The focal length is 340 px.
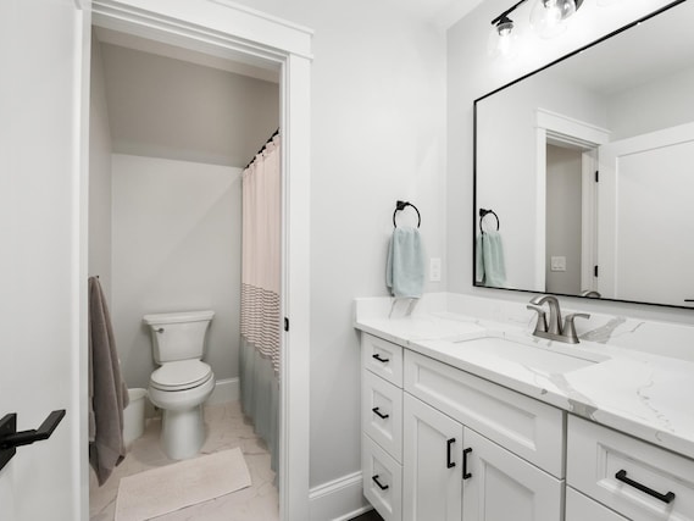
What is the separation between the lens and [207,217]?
286 centimetres

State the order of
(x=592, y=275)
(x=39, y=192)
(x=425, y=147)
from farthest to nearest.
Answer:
(x=425, y=147) → (x=592, y=275) → (x=39, y=192)

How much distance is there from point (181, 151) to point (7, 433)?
8.42 ft

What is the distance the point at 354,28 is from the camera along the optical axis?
5.34 ft

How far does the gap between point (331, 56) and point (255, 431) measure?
7.71 feet

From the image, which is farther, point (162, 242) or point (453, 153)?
point (162, 242)

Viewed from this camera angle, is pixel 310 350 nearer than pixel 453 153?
Yes

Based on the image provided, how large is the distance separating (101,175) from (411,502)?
2443 millimetres

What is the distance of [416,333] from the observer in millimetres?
1358

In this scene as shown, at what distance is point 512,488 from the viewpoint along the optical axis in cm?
89

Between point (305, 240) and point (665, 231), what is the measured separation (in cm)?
129

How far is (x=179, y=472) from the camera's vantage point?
1.97 meters

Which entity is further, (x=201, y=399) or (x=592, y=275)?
(x=201, y=399)

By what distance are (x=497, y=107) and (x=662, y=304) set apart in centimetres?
108

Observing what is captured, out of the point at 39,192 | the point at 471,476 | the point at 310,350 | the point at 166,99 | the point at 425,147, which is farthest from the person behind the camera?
the point at 166,99

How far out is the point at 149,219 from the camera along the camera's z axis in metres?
2.68

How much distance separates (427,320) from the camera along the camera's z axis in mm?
1669

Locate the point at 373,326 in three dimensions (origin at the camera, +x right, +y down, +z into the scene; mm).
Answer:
(122, 292, 1498)

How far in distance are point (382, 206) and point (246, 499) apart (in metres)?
1.64

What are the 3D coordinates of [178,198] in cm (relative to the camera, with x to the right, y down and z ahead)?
(-134, -50, 277)

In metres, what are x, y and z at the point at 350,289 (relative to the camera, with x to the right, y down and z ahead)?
(0.02, 0.14, 1.63)

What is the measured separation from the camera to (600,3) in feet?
3.85

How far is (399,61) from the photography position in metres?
1.75
